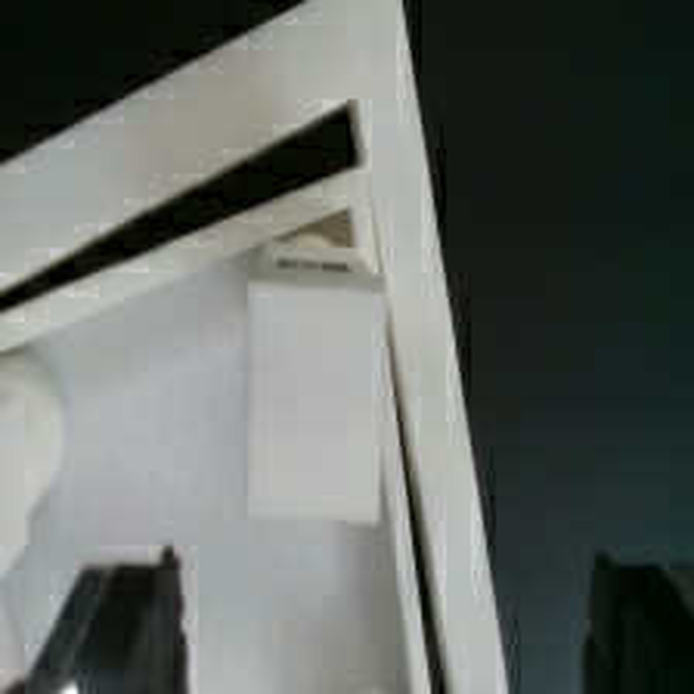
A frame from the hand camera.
Find the depth of the surface at [109, 478].
[A] 0.197 meters [B] 0.139 meters [C] 0.280 meters
-> A
how far away is the surface at [621, 144] from the surface at [48, 512]
[A] 0.398 meters [B] 0.248 meters [C] 0.155 meters
-> B
For this image, determine the depth of the surface at [487, 221].
[A] 0.445 meters [B] 0.300 meters [C] 0.202 meters
-> C
Compute the depth of the surface at [48, 512] in camera coordinates.
[A] 0.126 meters [B] 0.196 meters
-> B
Tell me the distance from the viewpoint to the surface at [565, 85].
[A] 0.103 meters [B] 0.200 meters [C] 0.027 meters [D] 0.053 meters
-> B
Find the distance between the surface at [329, 618] and the camera.
[A] 0.441 meters [B] 0.212 meters
-> B
The surface at [351, 379] vs the surface at [621, 144], which is nearer the lens?
[A] the surface at [351, 379] [B] the surface at [621, 144]
-> A
